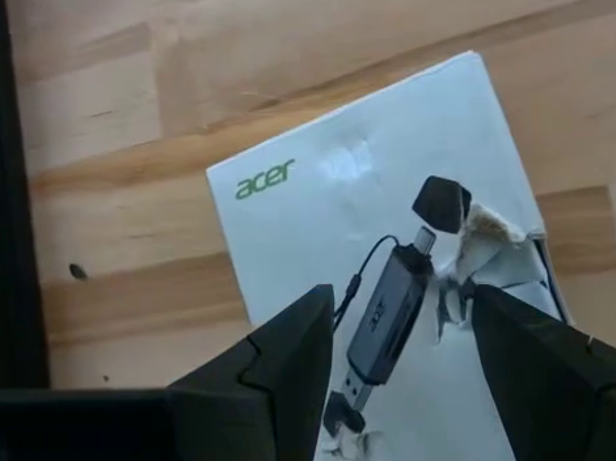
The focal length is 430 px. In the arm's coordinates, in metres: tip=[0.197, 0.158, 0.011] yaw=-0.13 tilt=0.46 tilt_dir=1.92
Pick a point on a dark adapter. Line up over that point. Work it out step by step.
Dark adapter: at (383, 311)
Spot straight below the gripper: (412, 296)
Offset right in the picture ≈ -0.009 m
Offset up in the picture ≈ -0.004 m
Picture right, in the arm's axes = (cos(yaw), sin(yaw)) = (cos(-0.13), sin(-0.13)) = (0.992, -0.130)
Picture up, in the arm's axes = (-sin(yaw), cos(yaw)) = (0.130, 0.992)
Move = offset right × picture right + offset up × picture up = -0.009 × (0.992, -0.130) + (-0.004) × (0.130, 0.992) = (-0.009, -0.003) m
New position = tip + move = (0.197, 0.158) + (-0.009, -0.003) = (0.188, 0.155) m
Length of the move = √((-0.009)² + (-0.003)²) = 0.009 m
Lined up before moving (within 0.02 m)? 0.009 < 0.02, so yes
